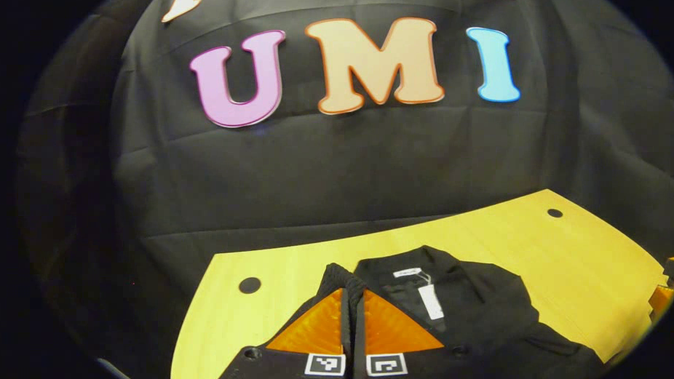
> Could you estimate how far the collar at (464, 278) is from the camera? No need to be exact.
Approximately 34 centimeters
> Pixel (348, 190) further away than pixel (467, 316)? Answer yes or no.
Yes
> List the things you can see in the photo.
I can see colourful letters on a dark cloth, a yellow board with dark round spots, a black garment with a white tag, and two orange gripper fingers with black-and-white markers.
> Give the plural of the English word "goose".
Geese
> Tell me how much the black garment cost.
I can't tell what the black garment cost from this photo.
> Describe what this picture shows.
A gripper with two orange fingers is at a black garment lying on a yellow surface, with large colourful letters on a dark cloth behind it.
> Estimate depth: pixel (450, 41). No need to be exact.
Approximately 45 centimeters
